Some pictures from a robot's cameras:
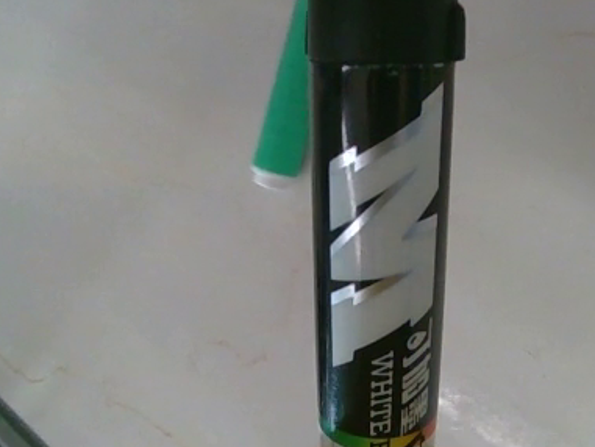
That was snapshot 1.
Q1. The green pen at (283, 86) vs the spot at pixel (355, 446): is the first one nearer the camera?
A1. Nope.

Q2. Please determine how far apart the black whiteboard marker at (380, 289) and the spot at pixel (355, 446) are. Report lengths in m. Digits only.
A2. 0.021

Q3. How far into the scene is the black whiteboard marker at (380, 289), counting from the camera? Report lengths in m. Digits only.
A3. 0.066

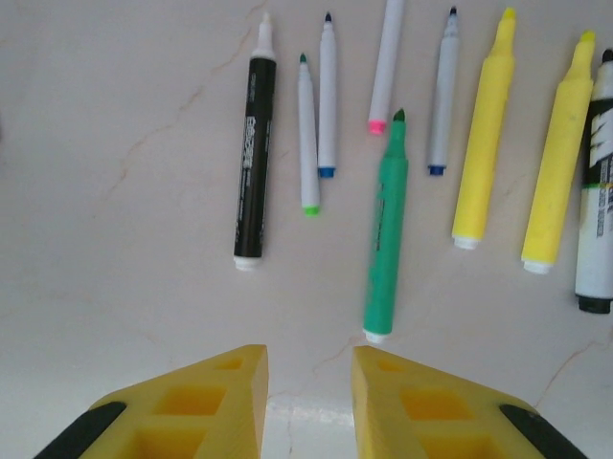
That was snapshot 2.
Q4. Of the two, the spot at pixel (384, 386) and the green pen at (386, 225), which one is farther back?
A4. green pen at (386, 225)

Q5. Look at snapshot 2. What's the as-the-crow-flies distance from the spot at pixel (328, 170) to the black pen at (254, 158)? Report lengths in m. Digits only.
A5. 0.040

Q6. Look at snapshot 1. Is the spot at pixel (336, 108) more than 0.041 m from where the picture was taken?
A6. Yep.

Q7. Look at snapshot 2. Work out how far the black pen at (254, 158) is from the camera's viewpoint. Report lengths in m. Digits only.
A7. 0.198

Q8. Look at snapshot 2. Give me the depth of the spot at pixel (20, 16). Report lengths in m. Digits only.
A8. 0.219

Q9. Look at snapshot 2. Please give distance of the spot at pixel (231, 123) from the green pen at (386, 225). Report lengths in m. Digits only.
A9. 0.103

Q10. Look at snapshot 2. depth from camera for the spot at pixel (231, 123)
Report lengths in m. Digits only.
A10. 0.212

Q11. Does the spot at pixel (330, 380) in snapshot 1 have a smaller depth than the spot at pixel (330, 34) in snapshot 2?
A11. Yep.

